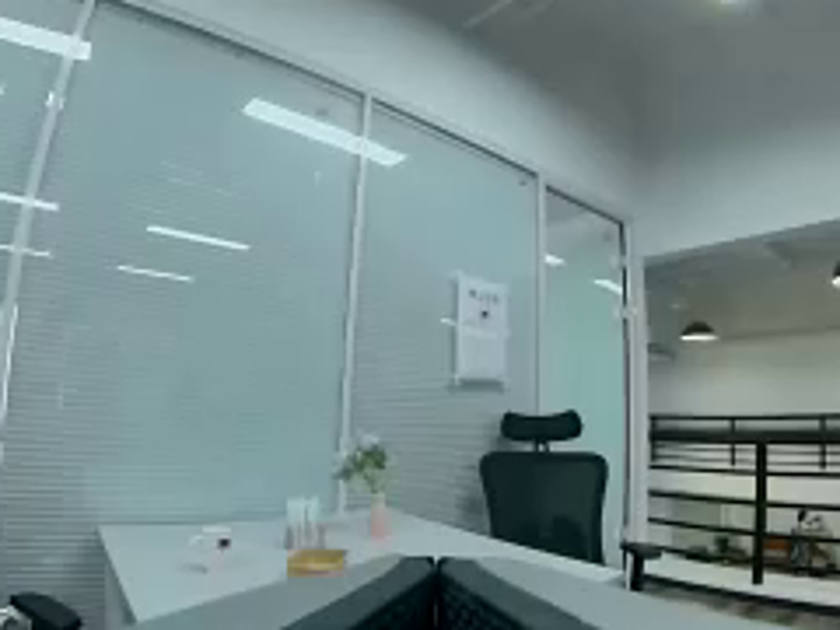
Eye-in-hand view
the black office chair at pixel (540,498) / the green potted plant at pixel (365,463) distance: 85.7 centimeters.
